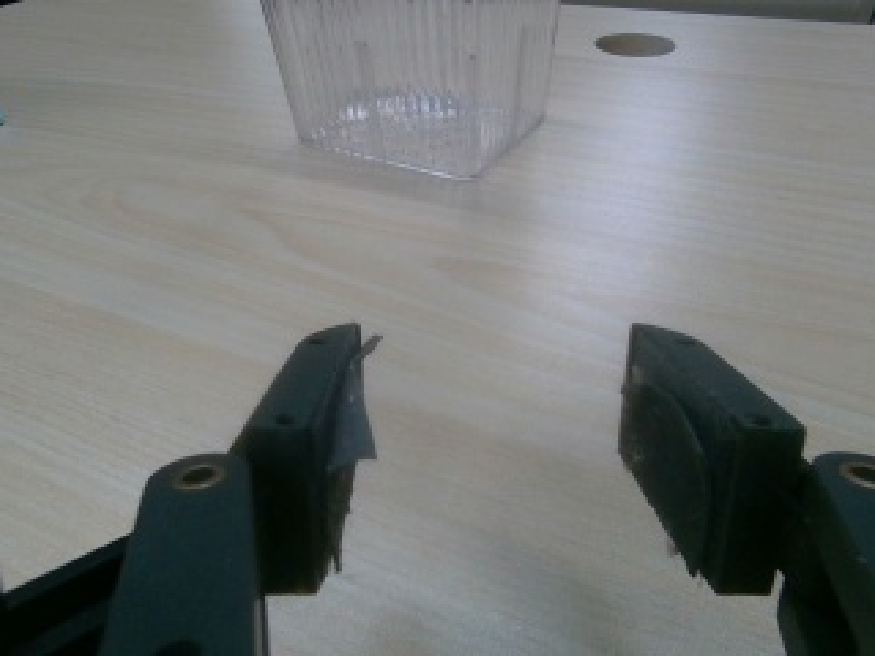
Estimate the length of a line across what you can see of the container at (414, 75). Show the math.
Physical size ≈ 11.8 cm
Opposite edges: (285, 88), (545, 88)
Size in the image = 545 − 285 = 260 px
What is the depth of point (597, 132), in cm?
28.3
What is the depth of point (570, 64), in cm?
35.4
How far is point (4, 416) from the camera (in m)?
0.168
